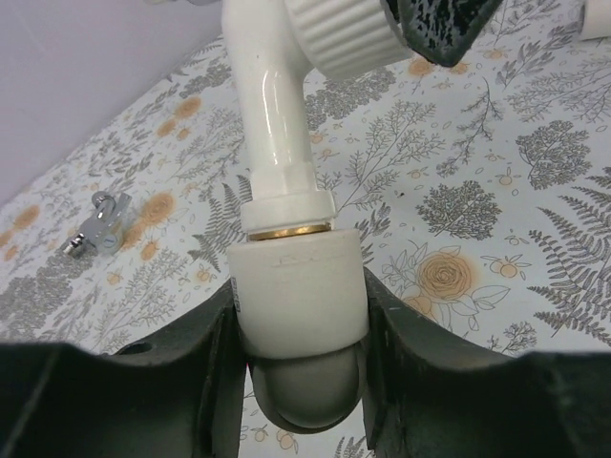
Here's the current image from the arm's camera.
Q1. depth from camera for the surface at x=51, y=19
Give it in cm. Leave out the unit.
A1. 46.7

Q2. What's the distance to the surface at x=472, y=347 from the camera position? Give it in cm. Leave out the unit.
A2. 7.5

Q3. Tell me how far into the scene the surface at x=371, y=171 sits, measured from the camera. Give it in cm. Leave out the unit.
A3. 35.1

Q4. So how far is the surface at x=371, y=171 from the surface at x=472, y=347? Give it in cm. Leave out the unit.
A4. 28.9

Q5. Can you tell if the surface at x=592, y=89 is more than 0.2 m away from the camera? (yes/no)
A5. Yes.

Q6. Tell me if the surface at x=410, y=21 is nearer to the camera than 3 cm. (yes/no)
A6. No.

